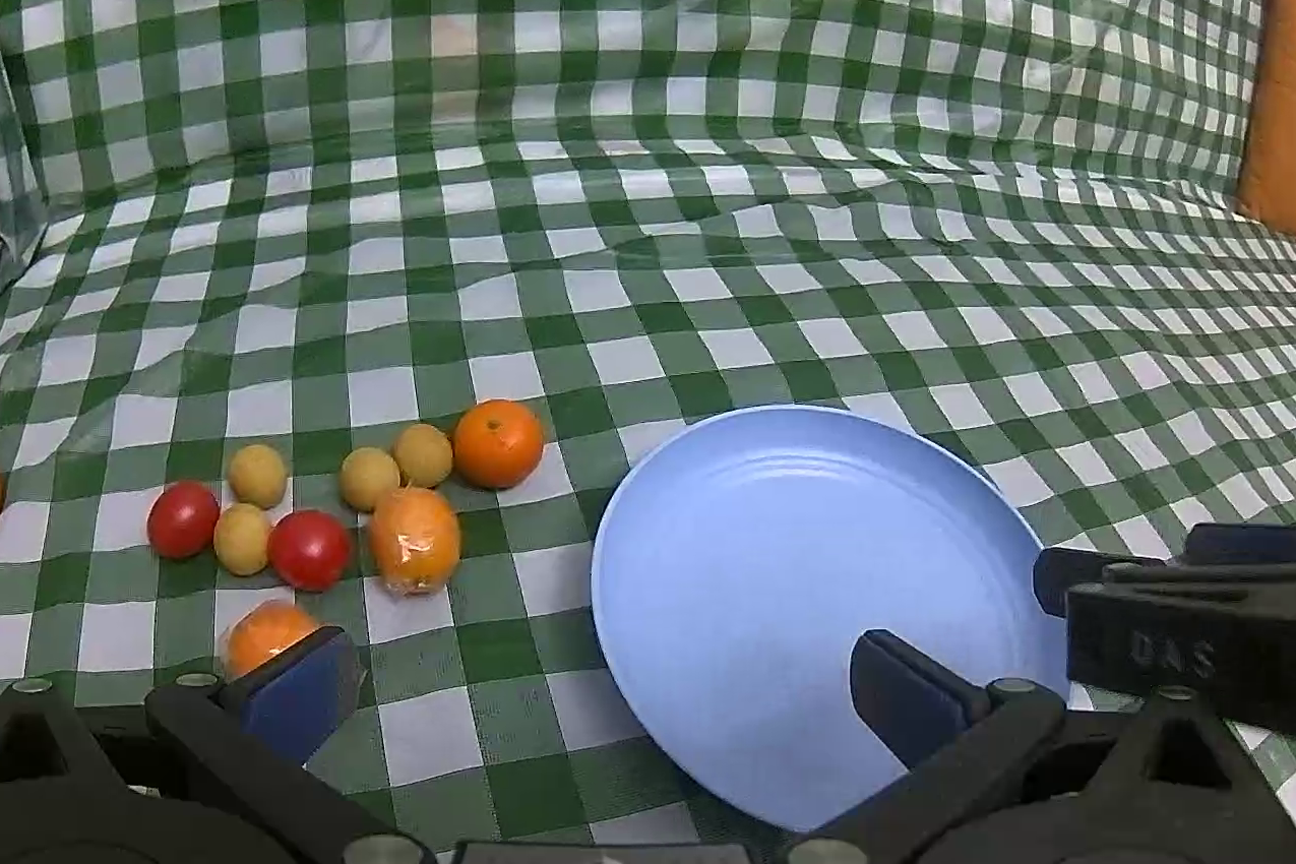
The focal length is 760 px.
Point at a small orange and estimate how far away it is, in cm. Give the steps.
Location: (497, 437)
Edges: (452, 444), (544, 444)
Size in the image = 544 - 452 = 92 px
True size ~ 3.9 cm
Depth = focal length * true size / size in the image = 760 * 3.9 / 92 = 32.2 cm
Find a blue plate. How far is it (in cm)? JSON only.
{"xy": [762, 538], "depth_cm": 31.1}
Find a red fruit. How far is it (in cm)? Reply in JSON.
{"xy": [311, 547], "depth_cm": 26.7}
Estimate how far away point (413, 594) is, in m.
0.283
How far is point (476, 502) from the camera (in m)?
0.322
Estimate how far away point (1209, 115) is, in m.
0.667
